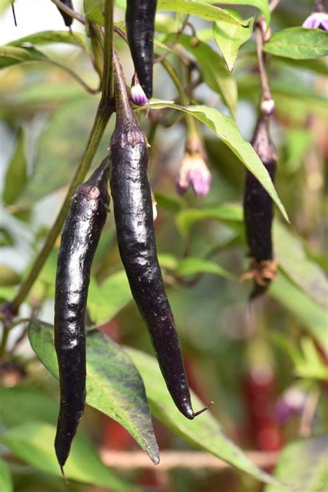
Operator: Could you estimate how far the green leaf at pixel (106, 382) is from the camera (cm)?
Robot: ~33.9 cm
Operator: Estimate how far from the lens point (118, 373) is. Report lengths in cm.
Robot: ~34.5 cm
Operator: The long curved chilli pepper at pixel (142, 242) or the thin branch at pixel (262, 66), farther from camera?
Robot: the thin branch
